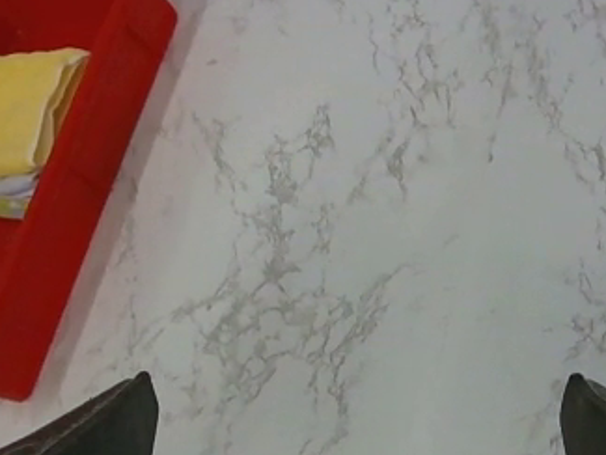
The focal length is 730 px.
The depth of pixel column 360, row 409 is 0.474 m.
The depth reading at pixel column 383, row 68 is 0.593 m.
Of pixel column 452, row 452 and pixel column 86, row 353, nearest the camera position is pixel column 452, row 452.
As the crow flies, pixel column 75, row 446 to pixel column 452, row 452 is 0.359 m.
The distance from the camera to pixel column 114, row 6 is 0.672 m.
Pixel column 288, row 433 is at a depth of 0.495 m.
